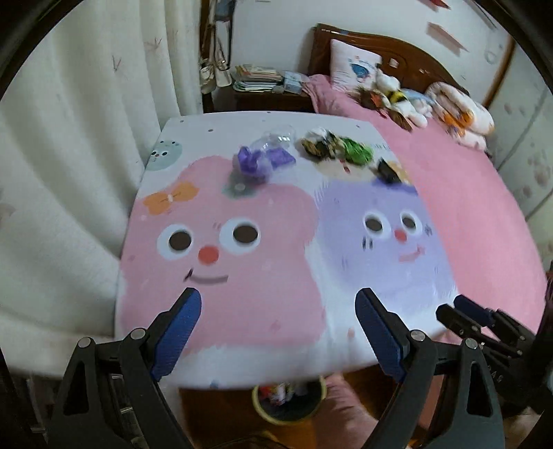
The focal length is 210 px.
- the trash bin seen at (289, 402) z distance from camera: 0.66 meters
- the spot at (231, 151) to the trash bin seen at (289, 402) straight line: 0.90 meters
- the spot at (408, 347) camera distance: 0.06 meters
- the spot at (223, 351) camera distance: 0.26 meters
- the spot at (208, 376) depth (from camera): 0.24 meters
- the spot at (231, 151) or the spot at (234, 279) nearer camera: the spot at (234, 279)
